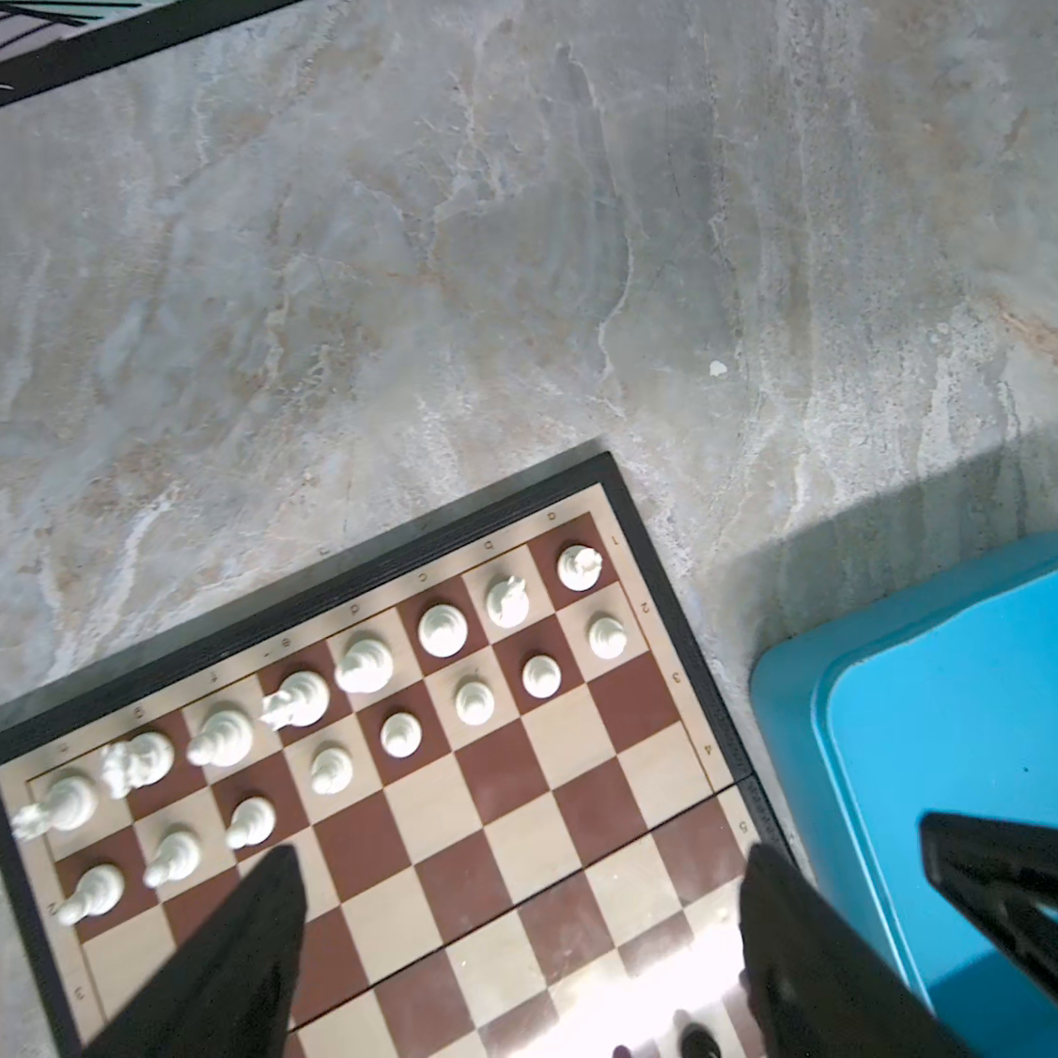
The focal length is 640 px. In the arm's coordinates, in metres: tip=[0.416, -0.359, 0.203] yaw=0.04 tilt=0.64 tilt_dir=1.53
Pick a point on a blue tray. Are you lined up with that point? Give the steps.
Blue tray: at (956, 699)
Spot straight below the gripper: (489, 718)
Error right in the picture: about 0.219 m
Error up in the picture: about 0.002 m
Picture right, in the arm's axes = (cos(yaw), sin(yaw)) = (cos(0.04), sin(0.04)) = (0.999, 0.040)
Picture up, in the arm's axes = (-sin(yaw), cos(yaw)) = (-0.040, 0.999)
Move = error right * picture right + error up * picture up = 0.219 * (0.999, 0.040) + 0.002 * (-0.040, 0.999) = (0.219, 0.011) m
Goal = tip + move = (0.416, -0.359) + (0.219, 0.011) = (0.635, -0.348) m
Length of the move = sqrt(0.219^2 + 0.011^2) = 0.219 m
Lined up (within 0.02 m)? 0.219 >= 0.02, so no
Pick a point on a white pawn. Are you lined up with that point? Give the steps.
White pawn: at (66, 809)
Spot straight below the gripper: (489, 718)
Error right in the picture: about -0.162 m
Error up in the picture: about -0.028 m
Picture right, in the arm's axes = (cos(yaw), sin(yaw)) = (cos(0.04), sin(0.04)) = (0.999, 0.040)
Picture up, in the arm's axes = (-sin(yaw), cos(yaw)) = (-0.040, 0.999)
Move = error right * picture right + error up * picture up = -0.162 * (0.999, 0.040) + (-0.028) * (-0.040, 0.999) = (-0.161, -0.034) m
Goal = tip + move = (0.416, -0.359) + (-0.161, -0.034) = (0.255, -0.393) m
Length of the move = sqrt((-0.161)^2 + (-0.034)^2) = 0.165 m
Lined up (within 0.02 m)? 0.165 >= 0.02, so no
